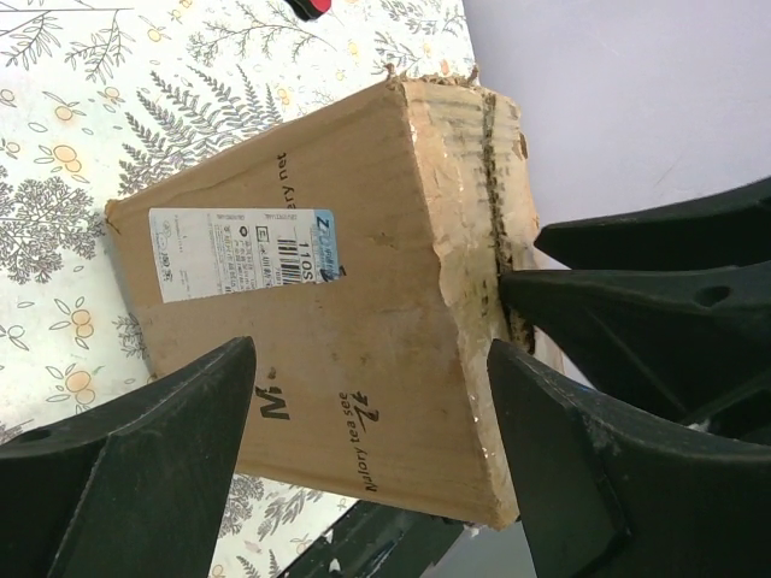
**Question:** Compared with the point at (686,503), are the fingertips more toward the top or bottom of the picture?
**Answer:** The fingertips are closer to the top edge than the point at (686,503).

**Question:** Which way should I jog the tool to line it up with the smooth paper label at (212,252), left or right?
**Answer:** From what I can see, left.

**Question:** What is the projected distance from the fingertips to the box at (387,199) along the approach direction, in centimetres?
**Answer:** Approximately 4.2 cm.

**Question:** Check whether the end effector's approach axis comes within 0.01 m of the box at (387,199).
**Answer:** no

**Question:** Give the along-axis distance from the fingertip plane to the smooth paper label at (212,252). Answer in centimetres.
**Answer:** The smooth paper label at (212,252) is 7.2 cm ahead.

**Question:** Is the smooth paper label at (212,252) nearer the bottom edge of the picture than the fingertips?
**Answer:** No.

